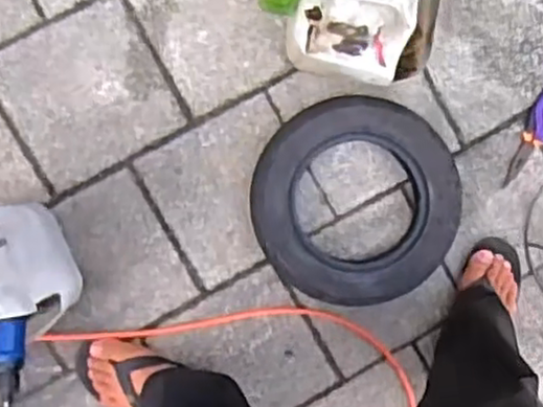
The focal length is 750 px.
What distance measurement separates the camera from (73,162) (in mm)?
1208

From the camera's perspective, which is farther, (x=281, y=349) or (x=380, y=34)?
(x=281, y=349)

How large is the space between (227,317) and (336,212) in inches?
9.78

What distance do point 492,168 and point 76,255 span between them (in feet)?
2.281

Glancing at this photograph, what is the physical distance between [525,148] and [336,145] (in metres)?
0.329

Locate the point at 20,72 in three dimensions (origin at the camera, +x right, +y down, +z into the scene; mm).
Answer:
(-385, -202, 1209)

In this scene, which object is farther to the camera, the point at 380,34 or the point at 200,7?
the point at 200,7

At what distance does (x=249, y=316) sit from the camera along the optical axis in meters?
1.254

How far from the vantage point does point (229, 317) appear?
1.250 meters

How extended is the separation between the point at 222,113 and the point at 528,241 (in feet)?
1.858

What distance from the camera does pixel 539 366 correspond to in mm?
1286

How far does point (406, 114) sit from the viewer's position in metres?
1.143

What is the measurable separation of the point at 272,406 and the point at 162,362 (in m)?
0.200

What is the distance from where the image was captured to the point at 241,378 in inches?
49.64

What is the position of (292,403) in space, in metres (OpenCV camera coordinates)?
(0.036, 0.338, 1.274)

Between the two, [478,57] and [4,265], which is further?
[478,57]

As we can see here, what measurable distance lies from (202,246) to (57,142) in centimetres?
27.5

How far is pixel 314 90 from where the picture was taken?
1.229 metres

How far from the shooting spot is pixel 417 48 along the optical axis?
1176 mm

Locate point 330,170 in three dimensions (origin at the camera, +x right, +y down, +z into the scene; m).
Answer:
(0.097, -0.055, 1.235)

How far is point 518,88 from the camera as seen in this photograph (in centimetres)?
123.7
